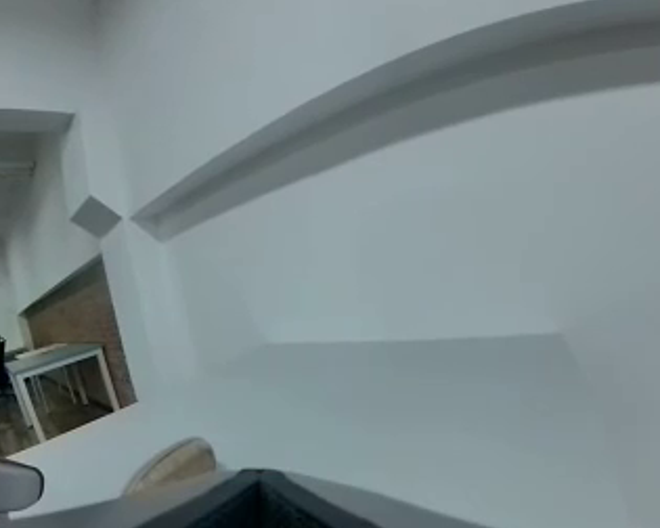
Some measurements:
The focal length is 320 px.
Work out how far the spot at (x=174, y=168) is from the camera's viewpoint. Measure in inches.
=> 47.0
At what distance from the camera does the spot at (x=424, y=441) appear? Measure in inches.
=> 17.1
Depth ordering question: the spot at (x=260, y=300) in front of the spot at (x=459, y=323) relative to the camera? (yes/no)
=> No
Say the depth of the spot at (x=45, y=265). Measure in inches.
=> 100.9
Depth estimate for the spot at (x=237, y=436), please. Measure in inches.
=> 20.2
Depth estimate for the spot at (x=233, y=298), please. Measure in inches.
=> 51.6
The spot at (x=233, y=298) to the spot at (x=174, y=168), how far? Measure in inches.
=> 23.8
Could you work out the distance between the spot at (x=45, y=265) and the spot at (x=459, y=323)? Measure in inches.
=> 149.3
